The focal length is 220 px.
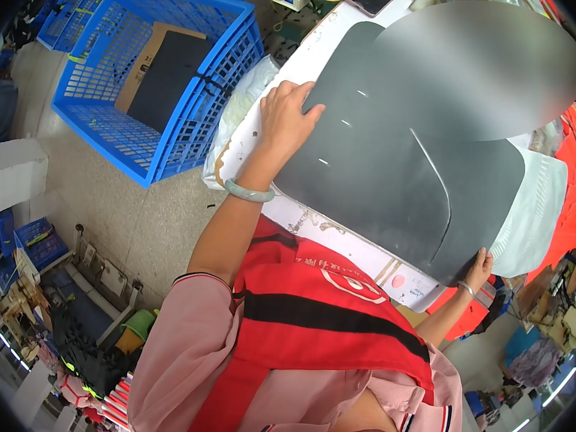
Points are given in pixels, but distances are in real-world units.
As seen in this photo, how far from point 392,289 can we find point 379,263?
84 mm

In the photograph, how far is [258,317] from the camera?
0.674 feet

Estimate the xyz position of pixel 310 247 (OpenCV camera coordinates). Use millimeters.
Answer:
(41, 56, 392)

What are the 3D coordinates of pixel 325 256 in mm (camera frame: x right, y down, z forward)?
(66, 71, 384)

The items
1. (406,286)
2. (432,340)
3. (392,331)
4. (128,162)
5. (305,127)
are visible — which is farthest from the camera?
(128,162)

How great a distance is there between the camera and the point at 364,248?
415mm

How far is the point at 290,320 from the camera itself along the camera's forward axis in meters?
0.205

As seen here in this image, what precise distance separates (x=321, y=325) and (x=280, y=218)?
0.230m

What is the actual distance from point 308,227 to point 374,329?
0.765ft

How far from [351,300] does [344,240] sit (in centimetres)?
17.9

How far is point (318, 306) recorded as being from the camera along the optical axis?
0.224 metres

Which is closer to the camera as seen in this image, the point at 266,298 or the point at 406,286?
the point at 266,298

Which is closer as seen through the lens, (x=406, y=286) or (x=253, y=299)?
(x=253, y=299)

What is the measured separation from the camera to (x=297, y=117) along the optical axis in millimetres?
286

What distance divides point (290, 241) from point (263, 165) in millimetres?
188

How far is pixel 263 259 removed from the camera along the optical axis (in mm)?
410

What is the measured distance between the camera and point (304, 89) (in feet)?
0.968

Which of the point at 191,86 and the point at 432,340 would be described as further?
the point at 191,86

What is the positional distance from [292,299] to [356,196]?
23.1 centimetres

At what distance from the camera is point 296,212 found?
1.308 ft

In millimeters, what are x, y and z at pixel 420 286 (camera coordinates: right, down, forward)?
(316, 171, 441)

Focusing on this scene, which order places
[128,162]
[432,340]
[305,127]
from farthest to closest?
[128,162], [432,340], [305,127]

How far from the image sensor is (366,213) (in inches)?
15.32
